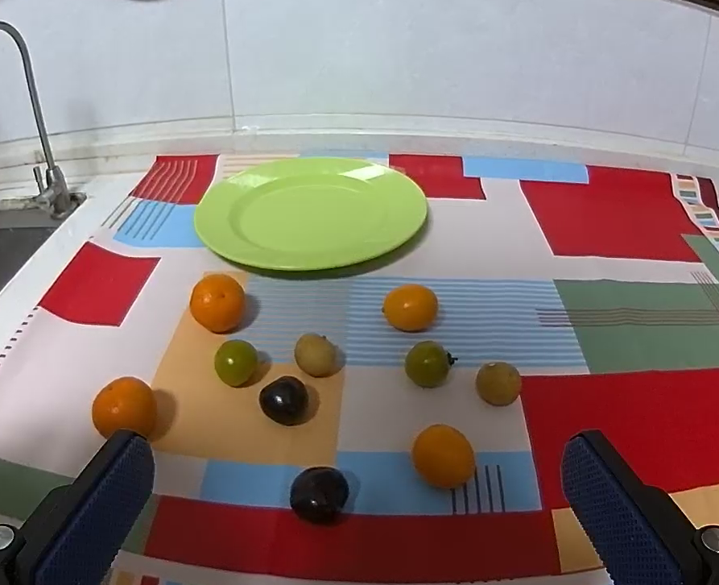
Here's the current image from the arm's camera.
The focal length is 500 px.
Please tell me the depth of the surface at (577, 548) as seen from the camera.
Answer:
21.3 centimeters
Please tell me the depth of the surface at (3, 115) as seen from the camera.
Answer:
55.5 centimeters
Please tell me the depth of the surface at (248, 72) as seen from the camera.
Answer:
52.6 centimeters
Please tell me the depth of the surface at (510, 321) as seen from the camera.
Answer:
35.5 centimeters
